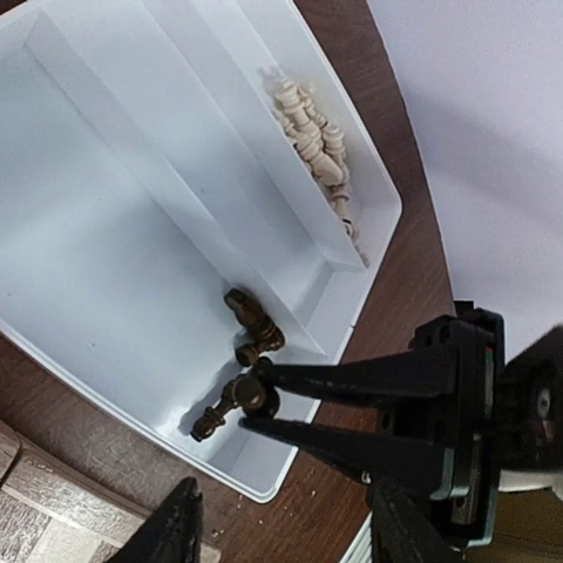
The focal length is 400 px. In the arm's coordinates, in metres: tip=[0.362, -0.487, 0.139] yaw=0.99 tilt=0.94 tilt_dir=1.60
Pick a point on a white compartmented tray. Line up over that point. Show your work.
White compartmented tray: pixel (102, 175)
Spot straight below the gripper: (131, 426)
Offset right in the image ≈ -0.004 m
Offset up in the image ≈ 0.117 m
Image right, in the arm's axes = (cos(yaw), sin(yaw)) = (cos(0.99), sin(0.99)) = (0.549, 0.836)
Image up, in the arm's axes = (-sin(yaw), cos(yaw)) = (-0.836, 0.549)
Move = offset right × image right + offset up × image up = -0.004 × (0.549, 0.836) + 0.117 × (-0.836, 0.549) = (-0.100, 0.061) m
Target = tip + move = (0.362, -0.487) + (-0.100, 0.061) = (0.262, -0.426) m
Distance to move = √((-0.100)² + 0.061²) = 0.117 m
Lined up before the move (within 0.02 m)? 0.117 ≥ 0.02, so no
